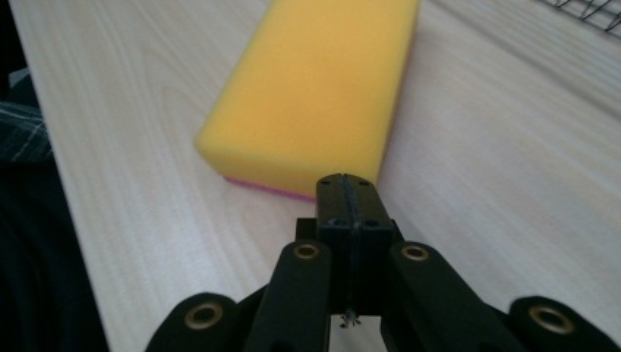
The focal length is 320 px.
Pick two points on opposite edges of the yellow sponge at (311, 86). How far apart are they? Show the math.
True span ≈ 6.7 cm
Edge pixels: (236, 68), (393, 106)
Span in pixels = √((393 − 236)² + (106 − 68)²) = 162 px
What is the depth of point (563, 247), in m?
0.114
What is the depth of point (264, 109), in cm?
12.4
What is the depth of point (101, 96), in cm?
18.7
